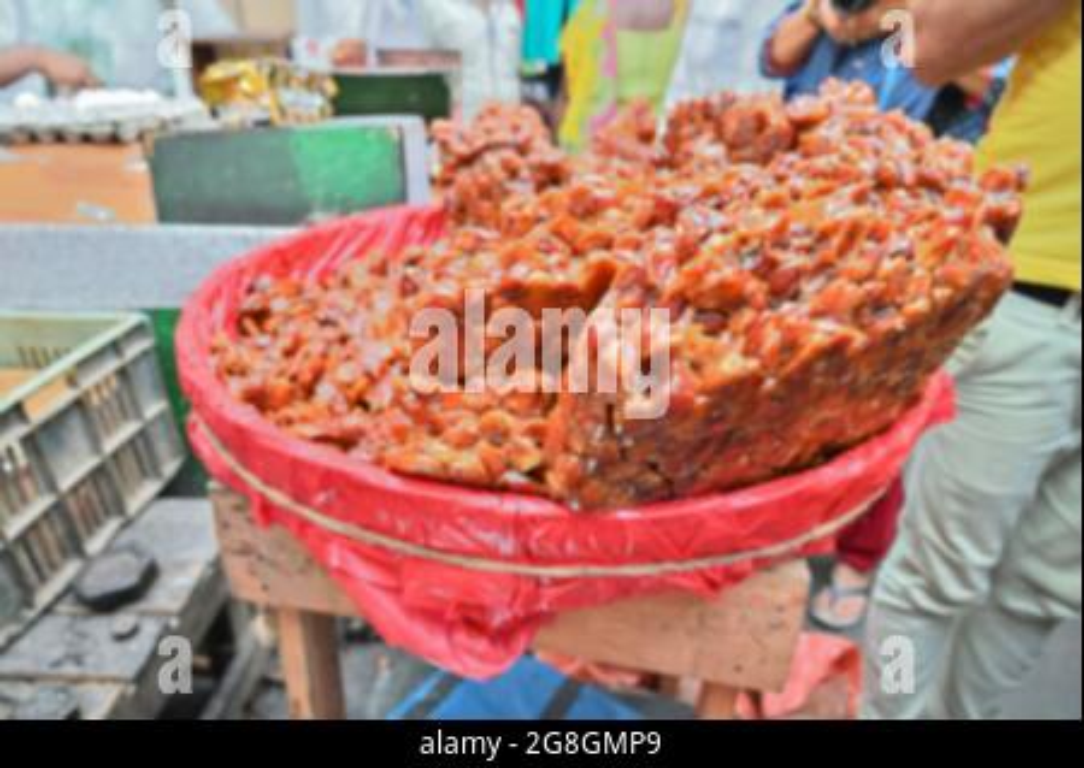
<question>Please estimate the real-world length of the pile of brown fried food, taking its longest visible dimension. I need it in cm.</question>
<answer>55.9</answer>
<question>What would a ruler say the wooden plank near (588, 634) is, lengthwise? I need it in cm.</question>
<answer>43.1</answer>
